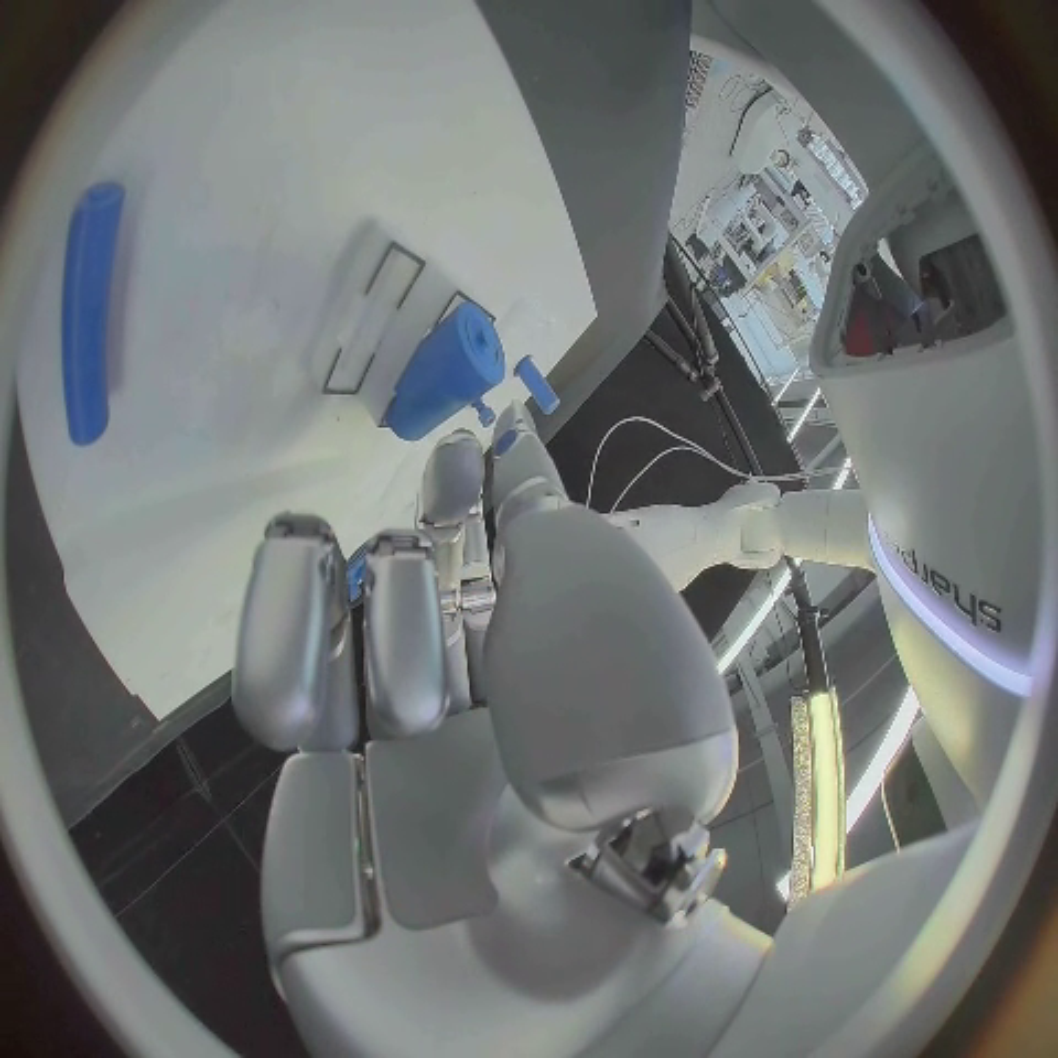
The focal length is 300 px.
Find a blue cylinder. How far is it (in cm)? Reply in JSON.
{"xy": [461, 358], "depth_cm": 11.3}
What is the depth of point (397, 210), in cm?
7.3
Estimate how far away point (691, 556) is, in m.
0.38
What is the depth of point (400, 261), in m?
0.09
